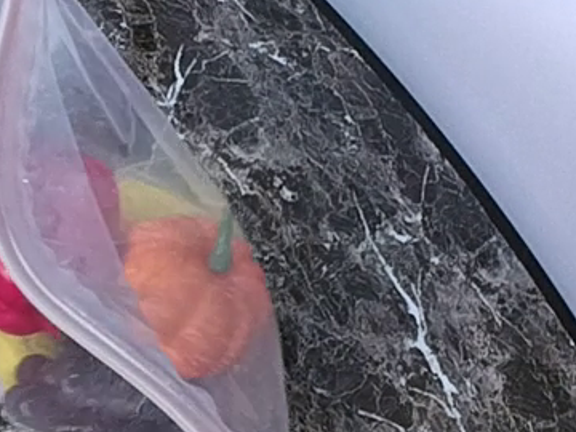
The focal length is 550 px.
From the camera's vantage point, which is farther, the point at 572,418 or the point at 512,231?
the point at 512,231

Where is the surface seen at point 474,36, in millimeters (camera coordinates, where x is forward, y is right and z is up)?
(479, 175, 171)

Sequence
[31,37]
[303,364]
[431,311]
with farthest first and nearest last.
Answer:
[431,311]
[303,364]
[31,37]

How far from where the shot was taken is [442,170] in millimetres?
528

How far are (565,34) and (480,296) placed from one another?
24.2 cm

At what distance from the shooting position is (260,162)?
48.7 cm

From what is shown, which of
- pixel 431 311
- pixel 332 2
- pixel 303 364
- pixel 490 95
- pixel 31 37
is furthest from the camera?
pixel 332 2

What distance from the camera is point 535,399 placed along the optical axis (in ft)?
1.447

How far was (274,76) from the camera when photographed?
537 millimetres

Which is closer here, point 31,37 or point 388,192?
point 31,37

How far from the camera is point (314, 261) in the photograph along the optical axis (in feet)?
1.491

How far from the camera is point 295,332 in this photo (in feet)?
1.390

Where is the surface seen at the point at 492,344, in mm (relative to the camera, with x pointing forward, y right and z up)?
(455, 182, -111)

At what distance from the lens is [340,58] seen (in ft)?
1.858

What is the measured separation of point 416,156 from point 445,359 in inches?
7.85

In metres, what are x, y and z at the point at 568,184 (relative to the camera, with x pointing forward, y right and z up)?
(0.457, 0.256, 0.032)

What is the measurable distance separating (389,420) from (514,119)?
0.966 feet

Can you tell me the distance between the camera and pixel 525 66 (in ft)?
1.465

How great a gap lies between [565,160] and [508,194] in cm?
8.5

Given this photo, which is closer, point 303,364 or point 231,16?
point 303,364

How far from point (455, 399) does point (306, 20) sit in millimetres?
418

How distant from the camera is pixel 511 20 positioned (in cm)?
43.6

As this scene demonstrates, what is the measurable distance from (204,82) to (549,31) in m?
0.318
